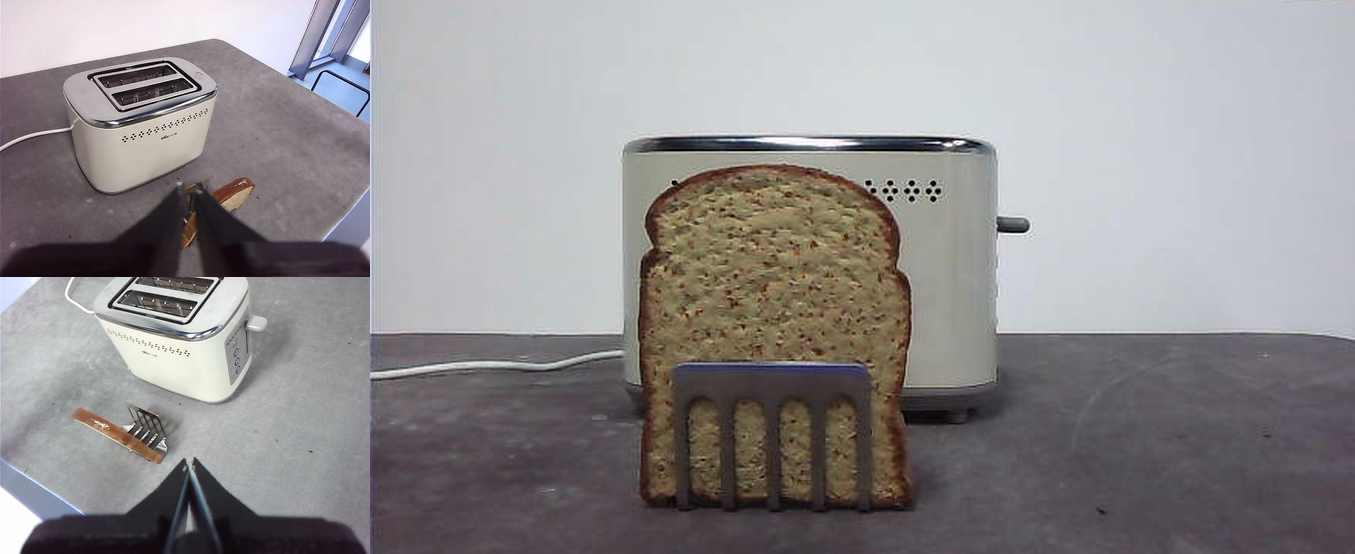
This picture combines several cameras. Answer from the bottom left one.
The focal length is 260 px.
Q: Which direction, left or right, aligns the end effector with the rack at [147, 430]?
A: Left
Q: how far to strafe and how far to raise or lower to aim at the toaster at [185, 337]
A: Left 0.6 cm and up 4.1 cm
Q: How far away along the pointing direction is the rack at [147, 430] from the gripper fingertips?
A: ~34.5 cm
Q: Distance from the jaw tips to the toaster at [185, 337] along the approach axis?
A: ~26.4 cm
